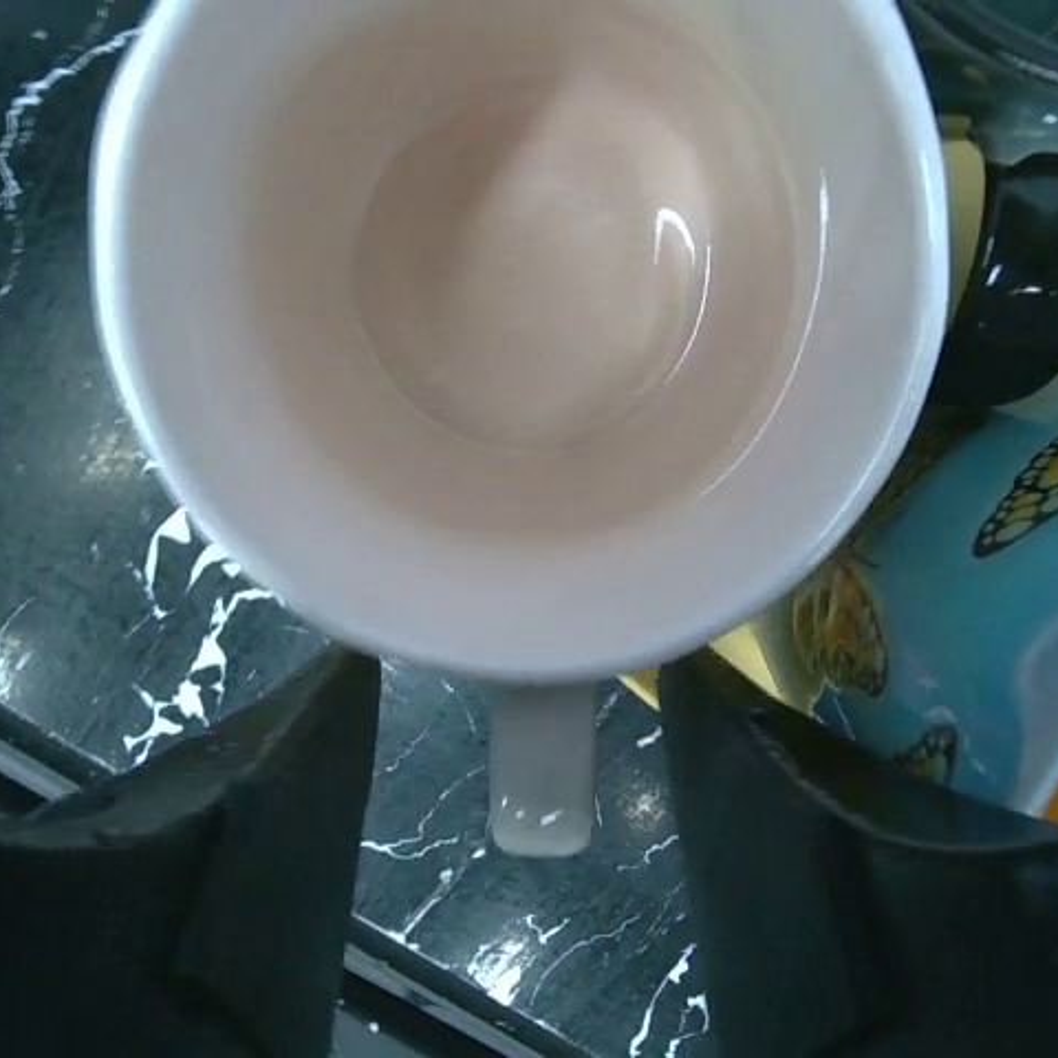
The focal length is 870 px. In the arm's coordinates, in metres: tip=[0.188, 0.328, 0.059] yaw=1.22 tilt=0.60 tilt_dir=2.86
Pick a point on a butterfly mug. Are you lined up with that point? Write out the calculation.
Butterfly mug: at (1012, 629)
Where the gripper would land if it went straight down: (518, 650)
Gap right in the picture ≈ 0.053 m
Gap up in the picture ≈ 0.027 m
Picture right, in the arm's axes = (cos(yaw), sin(yaw)) = (cos(1.22), sin(1.22)) = (0.344, 0.939)
Picture up, in the arm's axes = (-sin(yaw), cos(yaw)) = (-0.939, 0.344)
Move = gap right × picture right + gap up × picture up = 0.053 × (0.344, 0.939) + 0.027 × (-0.939, 0.344) = (-0.007, 0.059) m
New position = tip + move = (0.188, 0.328) + (-0.007, 0.059) = (0.181, 0.387) m
Length of the move = √((-0.007)² + 0.059²) = 0.059 m
Lined up (within 0.02 m)? 0.059 ≥ 0.02, so no
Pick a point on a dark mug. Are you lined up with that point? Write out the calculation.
Dark mug: at (1021, 111)
Where the gripper would land if it went straight down: (518, 650)
Gap right in the picture ≈ 0.059 m
Gap up in the picture ≈ 0.078 m
Picture right, in the arm's axes = (cos(yaw), sin(yaw)) = (cos(1.22), sin(1.22)) = (0.344, 0.939)
Picture up, in the arm's axes = (-sin(yaw), cos(yaw)) = (-0.939, 0.344)
Move = gap right × picture right + gap up × picture up = 0.059 × (0.344, 0.939) + 0.078 × (-0.939, 0.344) = (-0.053, 0.082) m
New position = tip + move = (0.188, 0.328) + (-0.053, 0.082) = (0.135, 0.410) m
Length of the move = √((-0.053)² + 0.082²) = 0.098 m
Lined up (within 0.02 m)? 0.098 ≥ 0.02, so no
